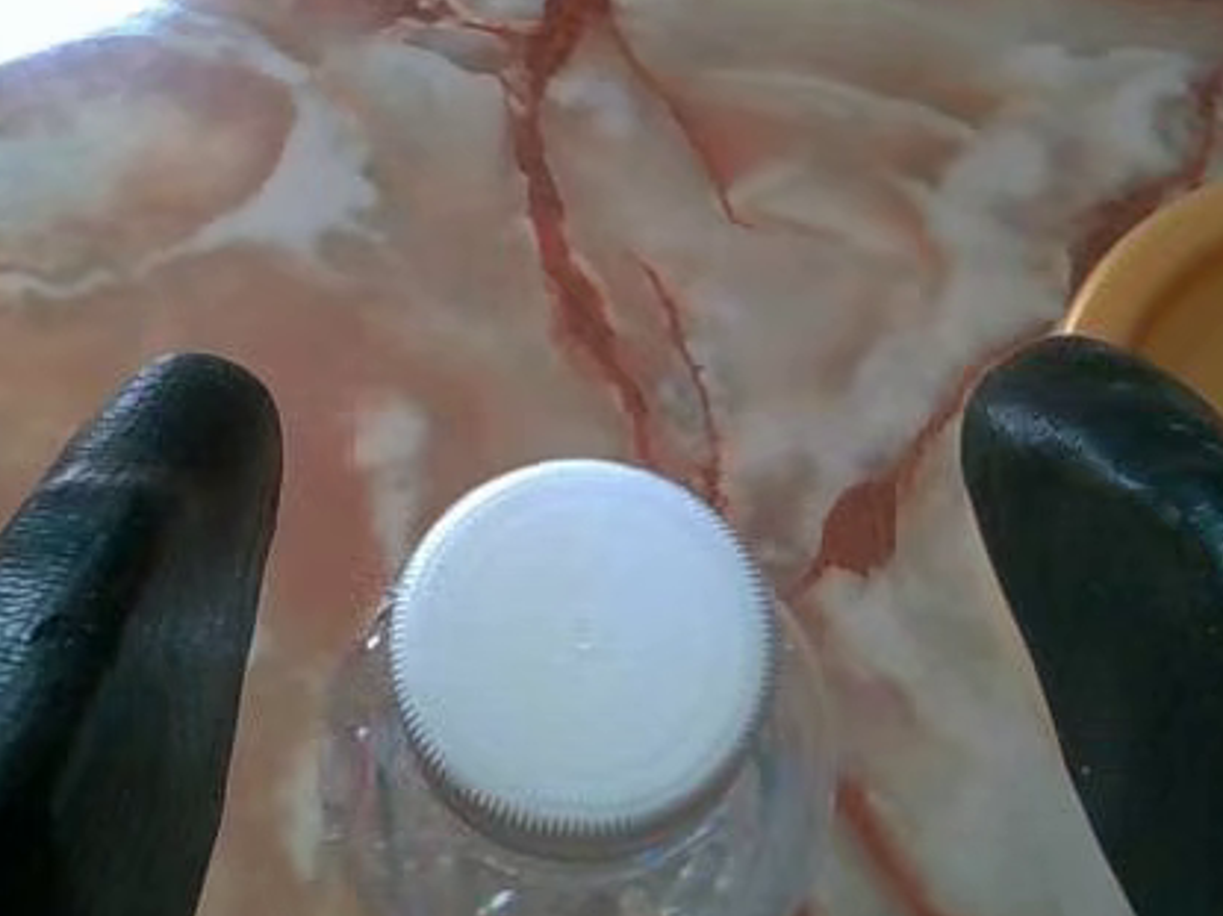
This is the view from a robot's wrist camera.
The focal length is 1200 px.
**The white cap width?**
1.1 in.

